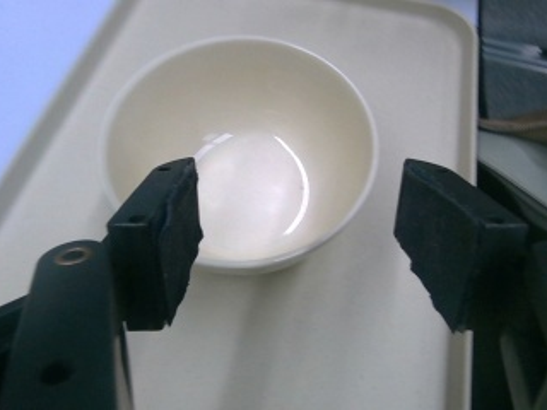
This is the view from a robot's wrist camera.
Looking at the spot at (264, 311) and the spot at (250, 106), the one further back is the spot at (250, 106).
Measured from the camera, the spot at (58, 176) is 0.23 meters away.
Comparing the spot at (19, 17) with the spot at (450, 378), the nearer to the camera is the spot at (450, 378).
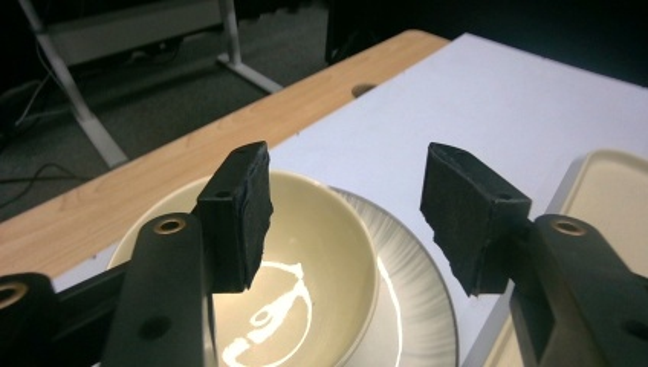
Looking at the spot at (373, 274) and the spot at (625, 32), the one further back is the spot at (625, 32).
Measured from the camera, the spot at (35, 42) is 1.18 meters away.
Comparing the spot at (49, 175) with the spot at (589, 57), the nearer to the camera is the spot at (589, 57).
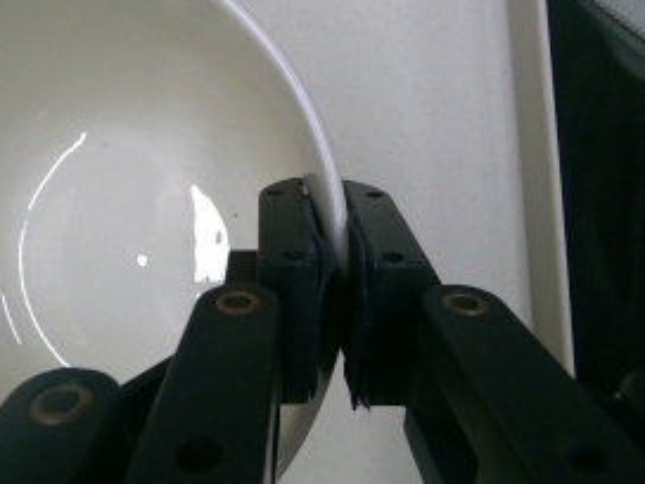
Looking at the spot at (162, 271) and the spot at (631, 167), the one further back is the spot at (631, 167).
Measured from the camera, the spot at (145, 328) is 0.16 meters away.
